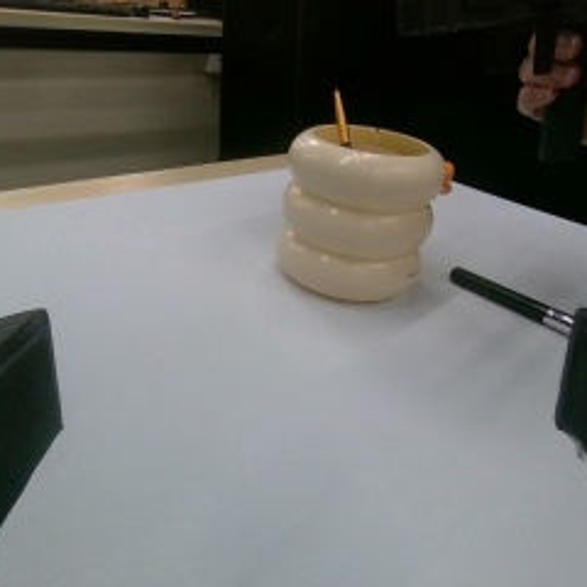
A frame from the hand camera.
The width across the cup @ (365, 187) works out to 9.6 cm.
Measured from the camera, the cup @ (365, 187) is 31.4 cm away.
